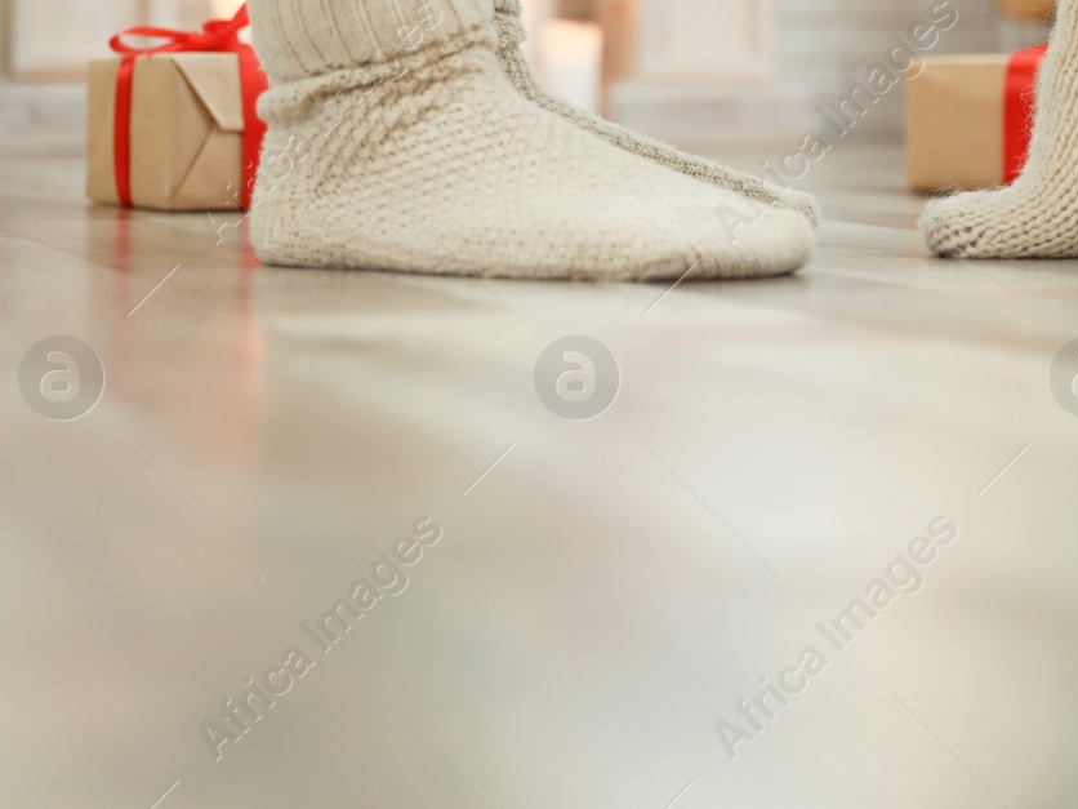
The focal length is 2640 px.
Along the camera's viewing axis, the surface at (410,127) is 130.0 cm out.
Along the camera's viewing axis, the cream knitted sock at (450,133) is 129.5 cm out.
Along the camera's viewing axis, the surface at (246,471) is 98.4 cm out.
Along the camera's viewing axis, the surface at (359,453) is 99.6 cm out.
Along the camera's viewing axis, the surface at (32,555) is 95.4 cm out.
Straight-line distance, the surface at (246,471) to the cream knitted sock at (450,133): 33.7 cm.
